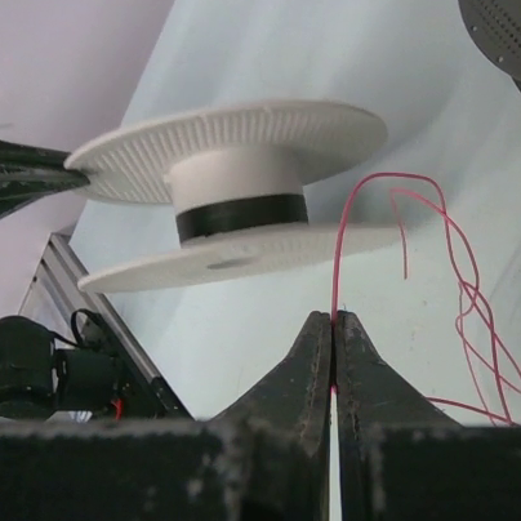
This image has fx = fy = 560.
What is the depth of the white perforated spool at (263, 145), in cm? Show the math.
True size: about 17.4 cm
Endpoints: (80, 171), (385, 129)
Size in the image = sqrt((385 - 80)^2 + (171 - 129)^2) = 308 px
Depth = focal length * true size / size in the image = 560 * 17.4 / 308 = 31.6 cm
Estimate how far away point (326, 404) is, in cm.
8.5
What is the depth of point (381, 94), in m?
0.440
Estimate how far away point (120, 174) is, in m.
0.314
